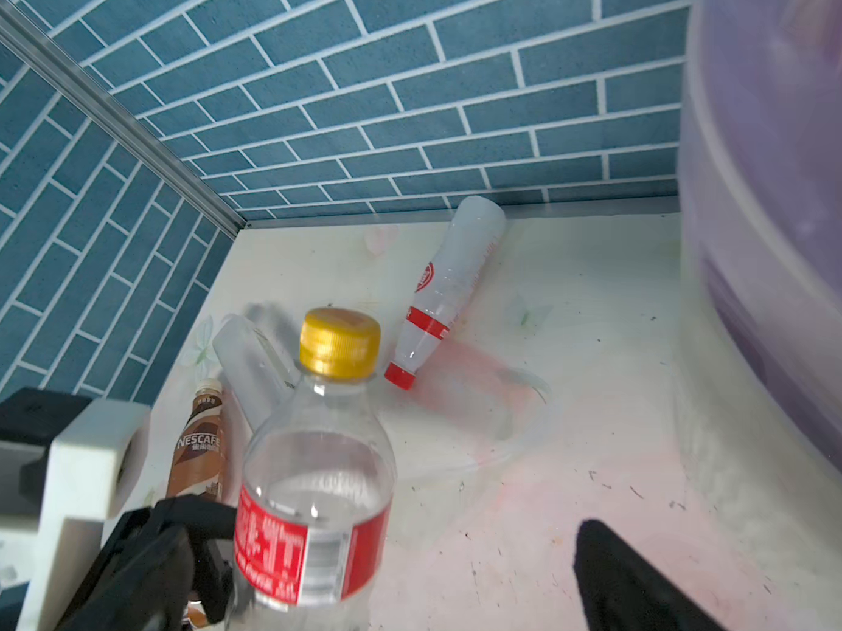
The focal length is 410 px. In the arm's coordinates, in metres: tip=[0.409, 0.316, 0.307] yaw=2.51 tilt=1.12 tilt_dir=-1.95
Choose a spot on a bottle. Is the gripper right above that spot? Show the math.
Bottle: pixel (325, 549)
Going straight down, the gripper lands at: (559, 586)
Gap right in the picture ~ -0.044 m
Gap up in the picture ~ 0.004 m
Picture right, in the arm's axes = (cos(yaw), sin(yaw)) = (cos(2.51), sin(2.51)) = (-0.807, 0.590)
Picture up, in the arm's axes = (-sin(yaw), cos(yaw)) = (-0.590, -0.807)
Move = gap right * picture right + gap up * picture up = -0.044 * (-0.807, 0.590) + 0.004 * (-0.590, -0.807) = (0.033, -0.029) m
New position = tip + move = (0.409, 0.316) + (0.033, -0.029) = (0.442, 0.287) m
Distance to move = sqrt(0.033**2 + (-0.029)**2) = 0.044 m
Lined up (within 0.02 m)? 0.044 >= 0.02, so no
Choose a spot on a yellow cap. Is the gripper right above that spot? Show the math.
Yellow cap: pixel (353, 327)
Going straight down, the gripper lands at: (559, 586)
Gap right in the picture ~ -0.020 m
Gap up in the picture ~ 0.072 m
Picture right, in the arm's axes = (cos(yaw), sin(yaw)) = (cos(2.51), sin(2.51)) = (-0.807, 0.590)
Picture up, in the arm's axes = (-sin(yaw), cos(yaw)) = (-0.590, -0.807)
Move = gap right * picture right + gap up * picture up = -0.020 * (-0.807, 0.590) + 0.072 * (-0.590, -0.807) = (-0.026, -0.070) m
New position = tip + move = (0.409, 0.316) + (-0.026, -0.070) = (0.383, 0.246) m
Distance to move = sqrt((-0.026)**2 + (-0.070)**2) = 0.075 m
Lined up (within 0.02 m)? 0.075 >= 0.02, so no
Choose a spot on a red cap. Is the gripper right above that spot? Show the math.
Red cap: pixel (394, 372)
Going straight down, the gripper lands at: (559, 586)
Gap right in the picture ~ -0.116 m
Gap up in the picture ~ 0.177 m
Picture right, in the arm's axes = (cos(yaw), sin(yaw)) = (cos(2.51), sin(2.51)) = (-0.807, 0.590)
Picture up, in the arm's axes = (-sin(yaw), cos(yaw)) = (-0.590, -0.807)
Move = gap right * picture right + gap up * picture up = -0.116 * (-0.807, 0.590) + 0.177 * (-0.590, -0.807) = (-0.011, -0.211) m
New position = tip + move = (0.409, 0.316) + (-0.011, -0.211) = (0.398, 0.105) m
Distance to move = sqrt((-0.011)**2 + (-0.211)**2) = 0.211 m
Lined up (within 0.02 m)? 0.211 >= 0.02, so no
